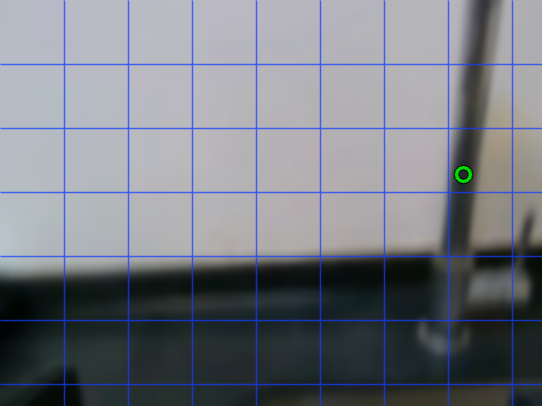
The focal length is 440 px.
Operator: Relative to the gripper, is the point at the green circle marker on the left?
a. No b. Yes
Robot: a
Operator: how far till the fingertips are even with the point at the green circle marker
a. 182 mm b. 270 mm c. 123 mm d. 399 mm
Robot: b
